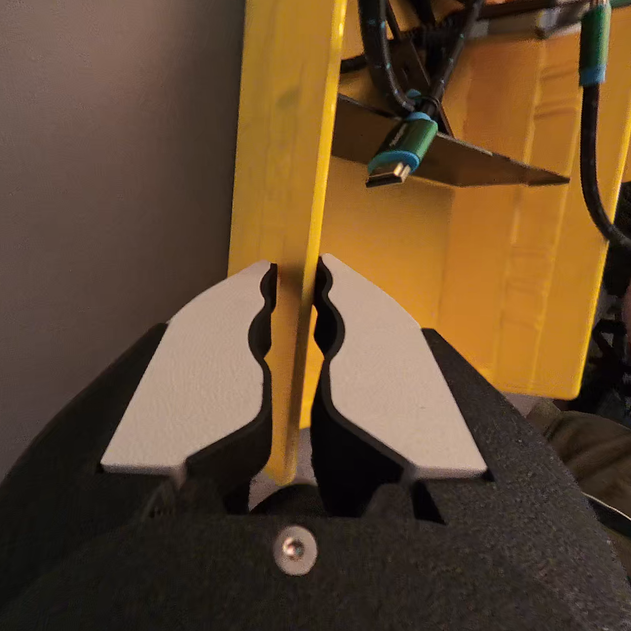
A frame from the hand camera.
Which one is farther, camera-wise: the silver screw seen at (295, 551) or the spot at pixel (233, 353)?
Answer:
the spot at pixel (233, 353)
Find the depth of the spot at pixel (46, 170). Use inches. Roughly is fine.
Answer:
6 in
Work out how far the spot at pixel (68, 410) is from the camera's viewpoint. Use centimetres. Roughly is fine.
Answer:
7 cm
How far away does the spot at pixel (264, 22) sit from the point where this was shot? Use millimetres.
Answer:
144 mm
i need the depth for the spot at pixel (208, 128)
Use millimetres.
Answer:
182 mm
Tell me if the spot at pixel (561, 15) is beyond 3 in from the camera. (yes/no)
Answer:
yes
